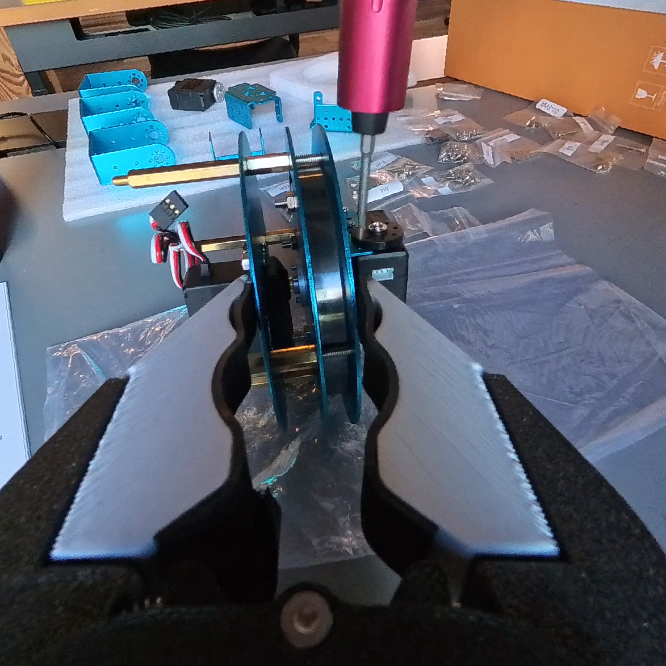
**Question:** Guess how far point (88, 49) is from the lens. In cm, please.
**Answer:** around 104.2 centimetres

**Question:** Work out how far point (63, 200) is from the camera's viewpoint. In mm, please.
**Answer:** around 364 millimetres

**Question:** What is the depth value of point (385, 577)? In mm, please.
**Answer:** around 168 millimetres

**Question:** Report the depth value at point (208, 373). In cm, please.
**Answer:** around 9.2 centimetres

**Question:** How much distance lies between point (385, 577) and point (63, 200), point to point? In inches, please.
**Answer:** around 14.5 inches

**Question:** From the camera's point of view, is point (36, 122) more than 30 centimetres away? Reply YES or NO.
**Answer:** YES

